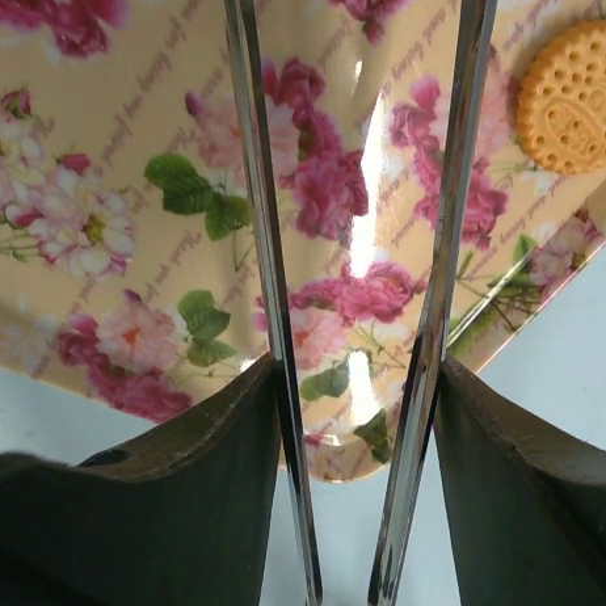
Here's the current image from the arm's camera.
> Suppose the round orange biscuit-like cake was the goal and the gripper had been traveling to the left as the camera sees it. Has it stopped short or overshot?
Overshot
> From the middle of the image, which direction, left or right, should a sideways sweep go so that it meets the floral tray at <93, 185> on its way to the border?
Left
